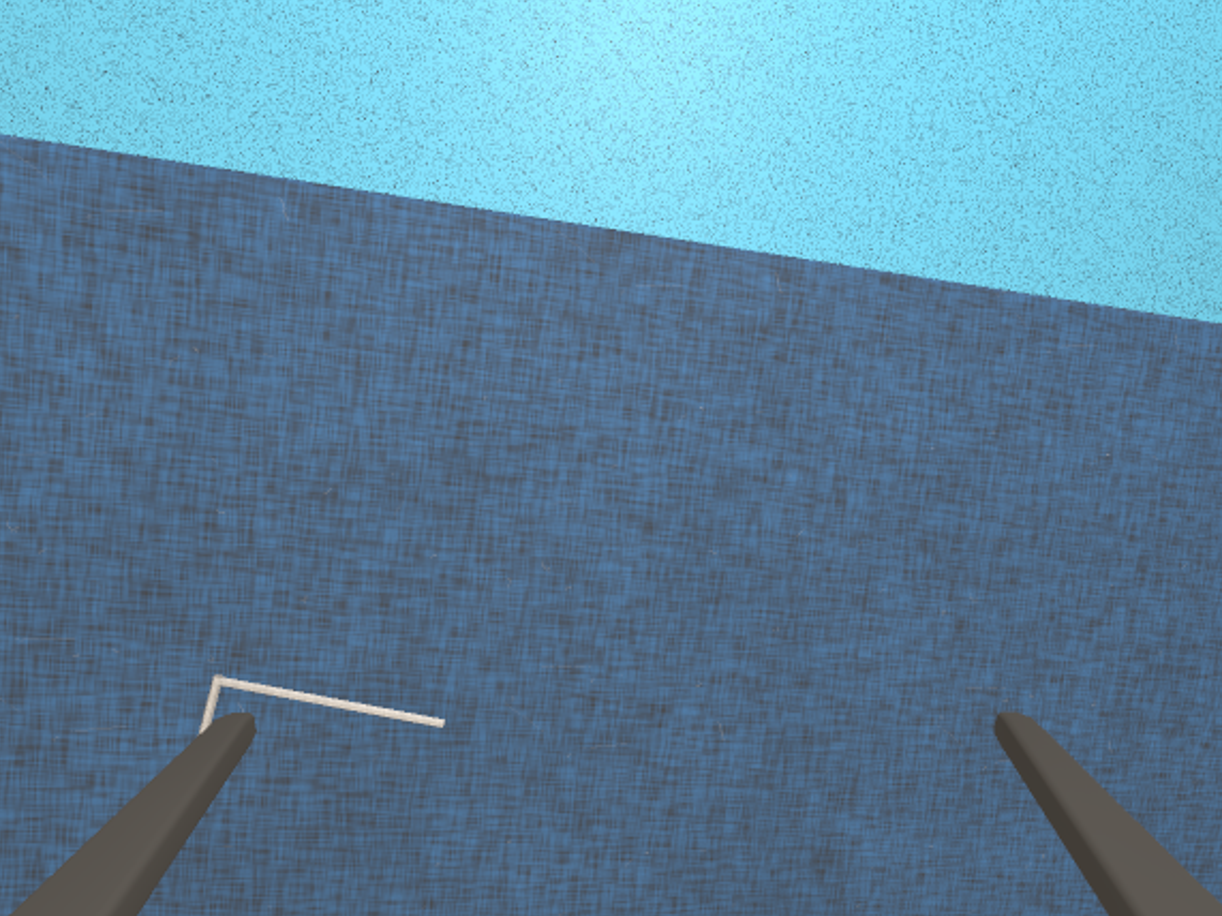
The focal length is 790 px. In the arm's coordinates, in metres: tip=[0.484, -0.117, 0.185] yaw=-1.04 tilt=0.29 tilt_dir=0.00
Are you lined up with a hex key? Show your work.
Hex key: at (304, 698)
Where the gripper would land: (555, 506)
Error right in the picture: about -0.094 m
Error up in the picture: about -0.071 m
Picture right, in the arm's axes = (cos(yaw), sin(yaw)) = (cos(-1.04), sin(-1.04)) = (0.506, -0.862)
Picture up, in the arm's axes = (-sin(yaw), cos(yaw)) = (0.862, 0.506)
Move = error right * picture right + error up * picture up = -0.094 * (0.506, -0.862) + (-0.071) * (0.862, 0.506) = (-0.109, 0.045) m
New position = tip + move = (0.484, -0.117) + (-0.109, 0.045) = (0.375, -0.072) m
Distance to move = sqrt((-0.109)^2 + 0.045^2) = 0.118 m
Lined up (within 0.02 m)? 0.118 >= 0.02, so no
